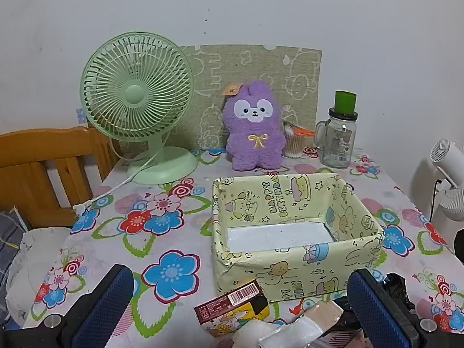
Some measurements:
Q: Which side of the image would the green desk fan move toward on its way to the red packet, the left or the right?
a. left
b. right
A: b
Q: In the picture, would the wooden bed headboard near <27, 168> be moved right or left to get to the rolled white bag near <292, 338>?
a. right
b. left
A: a
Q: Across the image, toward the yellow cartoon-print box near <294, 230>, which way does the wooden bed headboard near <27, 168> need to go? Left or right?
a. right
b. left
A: a
